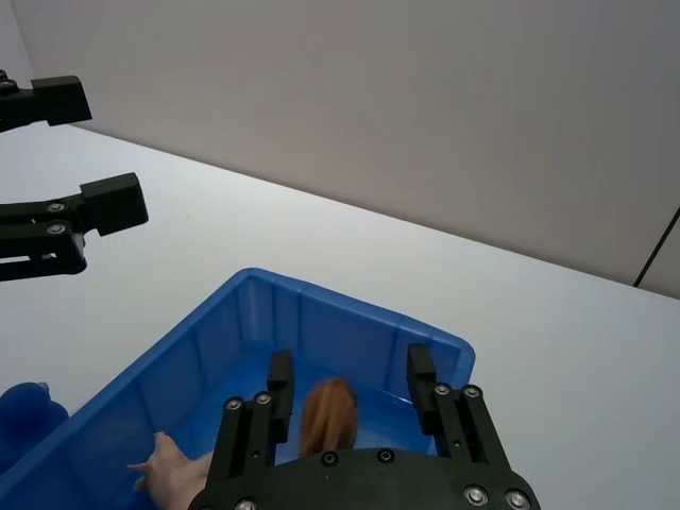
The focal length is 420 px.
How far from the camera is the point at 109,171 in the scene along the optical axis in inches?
22.90

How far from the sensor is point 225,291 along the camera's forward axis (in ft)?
0.971

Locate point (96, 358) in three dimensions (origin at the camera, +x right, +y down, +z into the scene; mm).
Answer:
(-200, 85, 341)

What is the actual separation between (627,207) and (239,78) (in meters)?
0.467

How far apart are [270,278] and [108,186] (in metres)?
0.168

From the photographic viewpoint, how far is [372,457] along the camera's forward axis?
0.363ft

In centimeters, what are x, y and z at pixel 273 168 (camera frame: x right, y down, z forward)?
(-9.2, -12.2, 58.9)

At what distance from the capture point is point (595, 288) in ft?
1.409

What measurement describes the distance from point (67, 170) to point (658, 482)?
0.717 meters

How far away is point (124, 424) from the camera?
23.3 centimetres

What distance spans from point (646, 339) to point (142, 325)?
1.491 ft

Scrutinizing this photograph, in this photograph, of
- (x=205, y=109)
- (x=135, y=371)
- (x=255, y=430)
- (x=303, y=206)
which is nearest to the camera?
(x=255, y=430)

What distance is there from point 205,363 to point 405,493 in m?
0.219

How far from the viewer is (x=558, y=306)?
0.408 meters

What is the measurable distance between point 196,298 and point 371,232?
0.698 ft

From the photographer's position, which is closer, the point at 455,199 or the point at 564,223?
the point at 564,223

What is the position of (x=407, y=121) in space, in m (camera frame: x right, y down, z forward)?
(0.077, -0.151, 0.470)

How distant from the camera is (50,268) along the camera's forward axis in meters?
0.138

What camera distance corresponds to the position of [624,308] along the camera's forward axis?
1.336 feet

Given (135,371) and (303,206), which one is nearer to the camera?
(135,371)

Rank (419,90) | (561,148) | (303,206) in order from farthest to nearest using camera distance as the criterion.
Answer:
1. (303,206)
2. (419,90)
3. (561,148)

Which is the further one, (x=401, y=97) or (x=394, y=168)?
(x=394, y=168)

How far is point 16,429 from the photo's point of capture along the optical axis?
0.255m
